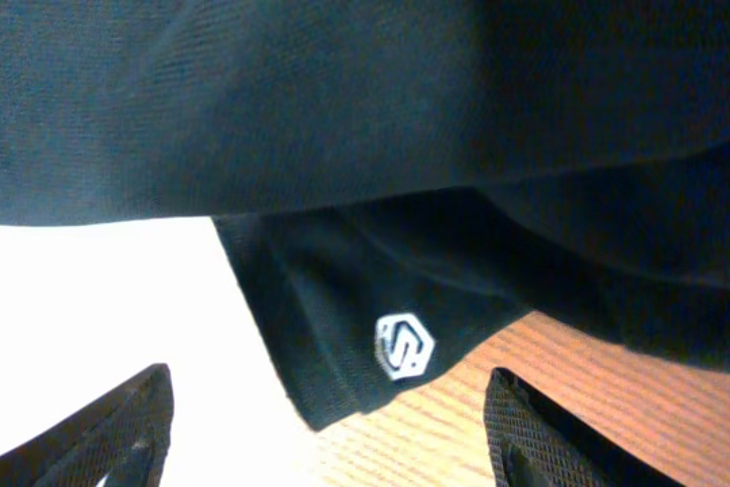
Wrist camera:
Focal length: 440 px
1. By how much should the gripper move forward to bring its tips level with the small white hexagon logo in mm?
about 21 mm
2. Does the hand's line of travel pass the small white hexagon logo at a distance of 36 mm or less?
yes
